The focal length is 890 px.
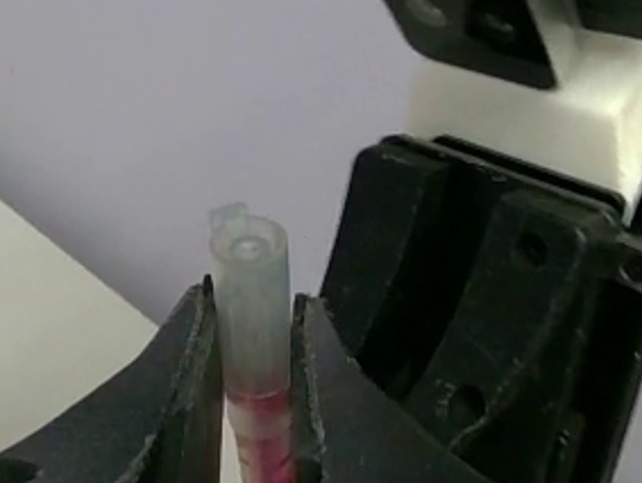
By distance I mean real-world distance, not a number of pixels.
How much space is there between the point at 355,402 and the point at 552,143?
11.7cm

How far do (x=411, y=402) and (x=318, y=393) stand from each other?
0.085 m

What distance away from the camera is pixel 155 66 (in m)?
0.821

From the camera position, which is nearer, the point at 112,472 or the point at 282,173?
the point at 112,472

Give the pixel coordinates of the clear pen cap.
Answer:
(252, 282)

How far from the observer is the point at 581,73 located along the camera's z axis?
0.630ft

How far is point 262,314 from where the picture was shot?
13.6 cm

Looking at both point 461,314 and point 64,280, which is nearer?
point 461,314

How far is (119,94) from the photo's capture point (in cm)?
84.2

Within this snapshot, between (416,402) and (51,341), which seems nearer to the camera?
(416,402)

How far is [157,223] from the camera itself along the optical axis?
878mm

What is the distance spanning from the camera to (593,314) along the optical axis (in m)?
0.190

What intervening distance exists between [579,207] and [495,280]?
2.4 centimetres

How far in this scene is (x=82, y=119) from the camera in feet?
2.842

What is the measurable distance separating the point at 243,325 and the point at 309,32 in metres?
0.654

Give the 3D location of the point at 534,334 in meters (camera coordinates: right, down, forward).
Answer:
(0.041, 0.018, 0.174)

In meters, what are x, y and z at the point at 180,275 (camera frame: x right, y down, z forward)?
(-0.141, 0.033, 0.889)

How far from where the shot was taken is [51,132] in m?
0.884
